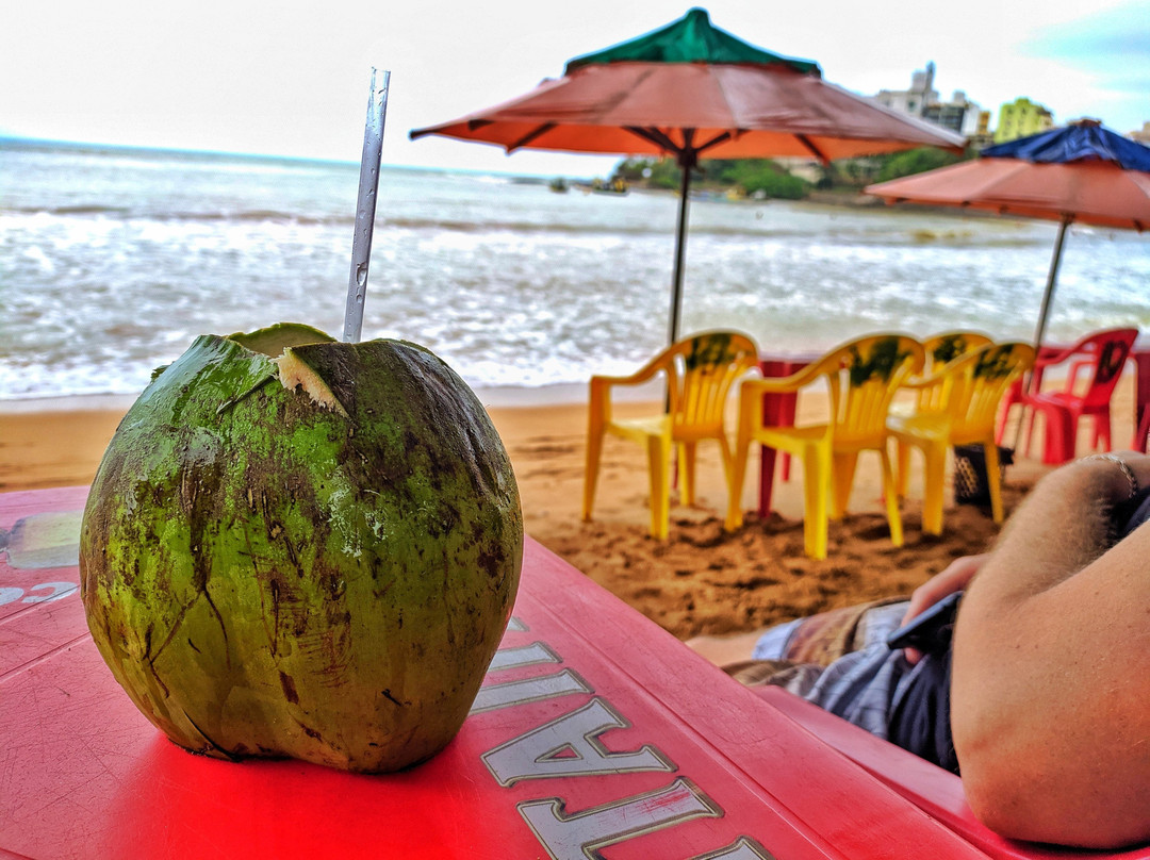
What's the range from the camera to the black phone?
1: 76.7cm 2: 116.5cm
2: 116.5cm
